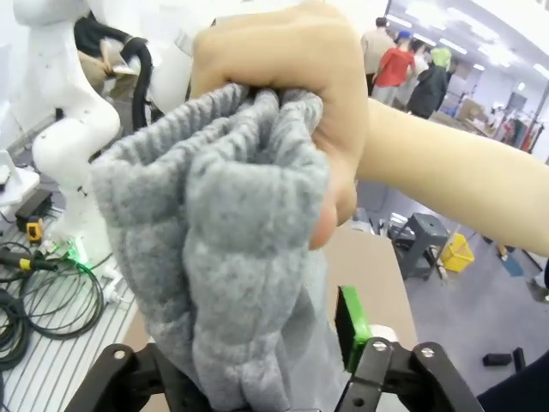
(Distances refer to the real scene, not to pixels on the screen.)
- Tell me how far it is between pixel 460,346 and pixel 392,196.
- around 180.9 centimeters
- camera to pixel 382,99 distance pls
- around 355.2 centimeters
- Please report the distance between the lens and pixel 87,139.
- around 55.9 centimeters
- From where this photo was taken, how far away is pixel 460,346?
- around 167.9 centimeters
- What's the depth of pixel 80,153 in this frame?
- around 55.0 centimeters
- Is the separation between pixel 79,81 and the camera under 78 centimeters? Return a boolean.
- true
